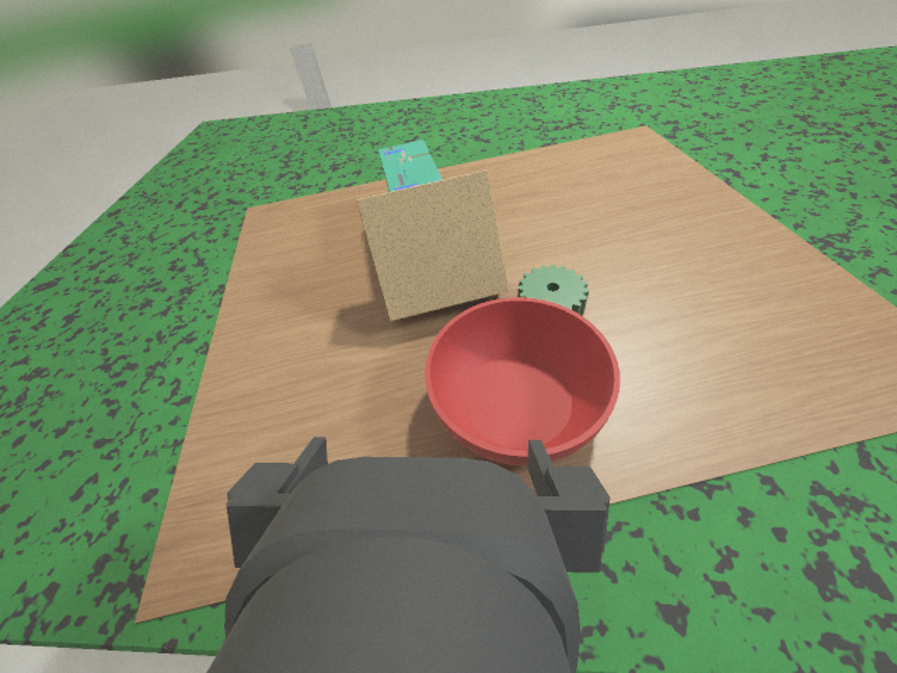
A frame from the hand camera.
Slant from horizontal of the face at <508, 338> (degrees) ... 52
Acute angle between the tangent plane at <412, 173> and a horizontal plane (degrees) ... 0
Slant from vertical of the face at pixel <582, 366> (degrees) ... 34
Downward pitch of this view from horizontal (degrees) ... 50
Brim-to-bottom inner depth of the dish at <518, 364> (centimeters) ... 3.6
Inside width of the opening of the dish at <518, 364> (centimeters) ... 10.1
